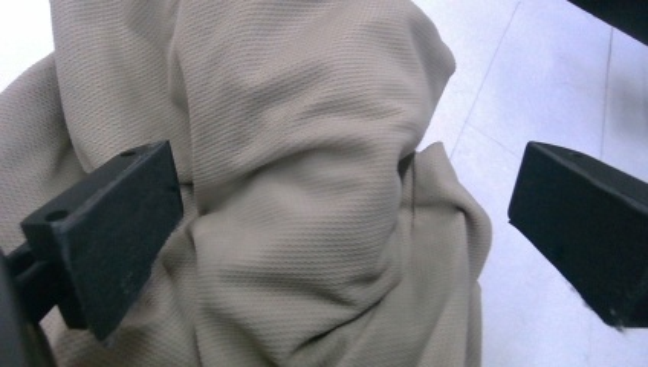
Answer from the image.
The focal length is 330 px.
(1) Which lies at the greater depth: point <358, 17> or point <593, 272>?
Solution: point <358, 17>
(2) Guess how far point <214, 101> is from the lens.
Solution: 8.9 cm
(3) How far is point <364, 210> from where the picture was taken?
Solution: 7.8 cm
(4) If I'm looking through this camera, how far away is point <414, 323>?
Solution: 8.5 cm
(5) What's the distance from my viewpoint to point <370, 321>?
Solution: 8.0 cm
